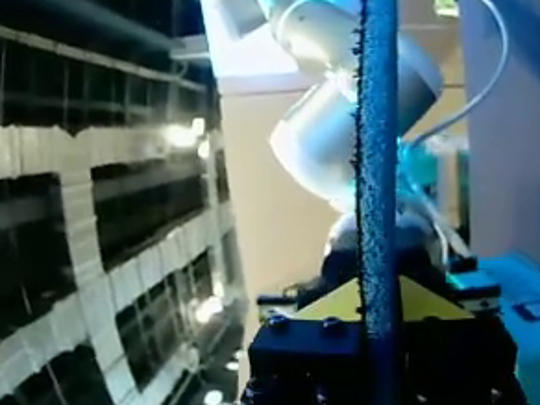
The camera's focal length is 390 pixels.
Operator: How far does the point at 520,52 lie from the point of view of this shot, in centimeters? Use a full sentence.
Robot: The point at 520,52 is at a depth of 49.9 centimeters.
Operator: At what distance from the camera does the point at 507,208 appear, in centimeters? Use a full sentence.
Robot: The distance from the camera to the point at 507,208 is 62.1 centimeters.
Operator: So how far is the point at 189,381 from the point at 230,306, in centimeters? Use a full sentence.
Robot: The real-world distance between the point at 189,381 and the point at 230,306 is approximately 161.7 centimeters.
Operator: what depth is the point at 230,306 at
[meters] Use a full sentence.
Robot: The distance from the camera to the point at 230,306 is 6.940 meters.
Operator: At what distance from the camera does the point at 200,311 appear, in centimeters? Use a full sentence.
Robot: Looking through the camera, the point at 200,311 is about 669.9 centimeters away.
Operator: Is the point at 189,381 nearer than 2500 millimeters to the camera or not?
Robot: No
